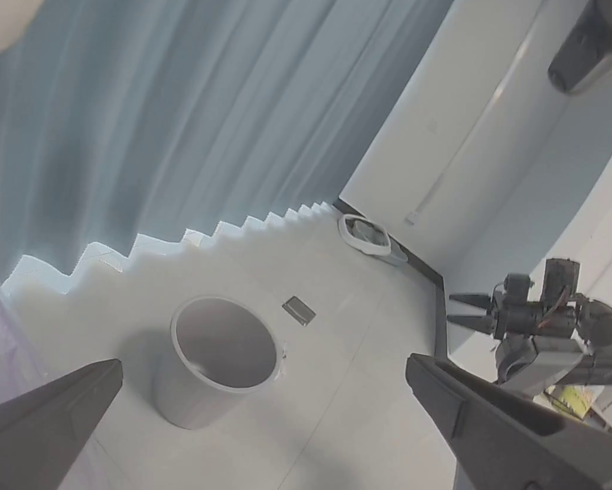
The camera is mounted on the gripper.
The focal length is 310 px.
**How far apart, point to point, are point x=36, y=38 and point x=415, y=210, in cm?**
228 cm

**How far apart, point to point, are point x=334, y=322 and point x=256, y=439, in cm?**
64 cm

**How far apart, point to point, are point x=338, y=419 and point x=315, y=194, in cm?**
135 cm

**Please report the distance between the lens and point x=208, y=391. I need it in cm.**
48 cm

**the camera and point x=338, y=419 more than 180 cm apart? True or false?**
False

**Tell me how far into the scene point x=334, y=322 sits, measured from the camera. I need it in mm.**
1254 mm

